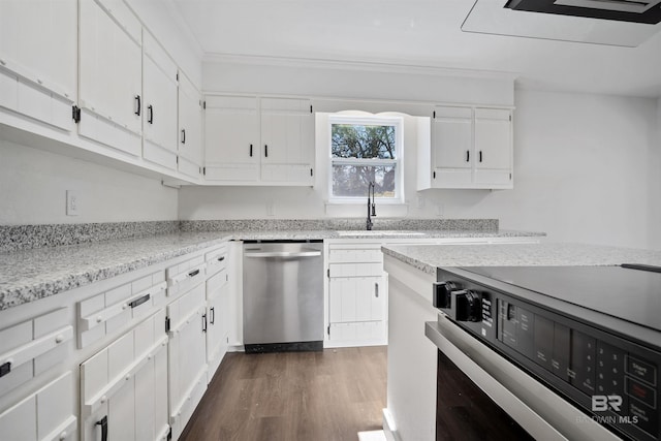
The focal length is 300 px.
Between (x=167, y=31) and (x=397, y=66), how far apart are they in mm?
1973

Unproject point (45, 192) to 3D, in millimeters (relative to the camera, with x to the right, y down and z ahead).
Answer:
(-1306, -128, 1380)

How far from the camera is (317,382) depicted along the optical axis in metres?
1.99

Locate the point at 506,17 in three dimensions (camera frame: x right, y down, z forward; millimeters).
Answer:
(759, -876, 1295)

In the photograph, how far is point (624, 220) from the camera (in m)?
3.71

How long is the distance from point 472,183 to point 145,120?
2873 mm

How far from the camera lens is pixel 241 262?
244 centimetres

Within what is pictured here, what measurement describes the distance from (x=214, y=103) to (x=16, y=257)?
2101mm

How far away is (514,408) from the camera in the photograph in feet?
1.66

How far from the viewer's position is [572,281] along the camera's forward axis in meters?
0.65

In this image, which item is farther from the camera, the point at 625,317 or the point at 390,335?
the point at 390,335

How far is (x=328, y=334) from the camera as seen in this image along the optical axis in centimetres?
252

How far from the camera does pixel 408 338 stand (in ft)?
3.83

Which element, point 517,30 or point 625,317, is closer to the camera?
point 625,317

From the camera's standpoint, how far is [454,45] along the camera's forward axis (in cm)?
260

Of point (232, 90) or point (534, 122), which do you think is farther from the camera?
point (534, 122)

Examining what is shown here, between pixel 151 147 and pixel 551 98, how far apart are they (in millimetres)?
4244

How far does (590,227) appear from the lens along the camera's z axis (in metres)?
3.66

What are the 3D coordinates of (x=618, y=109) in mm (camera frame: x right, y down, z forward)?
(3557, -1366, 3717)

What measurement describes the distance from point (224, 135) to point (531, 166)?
3469 millimetres

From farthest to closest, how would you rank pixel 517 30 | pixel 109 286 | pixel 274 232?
pixel 274 232, pixel 517 30, pixel 109 286

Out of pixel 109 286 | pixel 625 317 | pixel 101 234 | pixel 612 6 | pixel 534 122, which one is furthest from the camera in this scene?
pixel 534 122

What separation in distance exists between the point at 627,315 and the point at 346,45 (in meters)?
2.76
